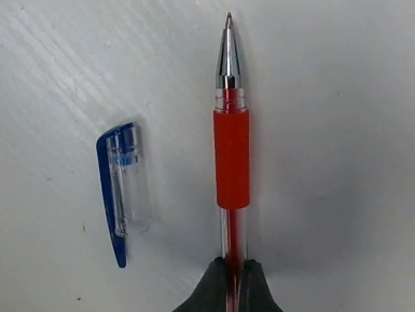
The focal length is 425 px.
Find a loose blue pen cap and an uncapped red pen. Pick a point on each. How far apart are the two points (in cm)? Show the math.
Loose blue pen cap: at (123, 188), depth ≈ 13.6 cm
Uncapped red pen: at (231, 160), depth ≈ 12.3 cm
Gap across the image ≈ 3.6 cm
Depth gap = 13.6 - 12.3 = 1.3 cm
Straight-line distance = sqrt(gap across the image^2 + depth gap^2) = sqrt(3.6^2 + 1.3^2) = 3.8 cm
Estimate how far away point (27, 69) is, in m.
0.121
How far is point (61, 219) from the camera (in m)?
0.142
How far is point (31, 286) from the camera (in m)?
0.155
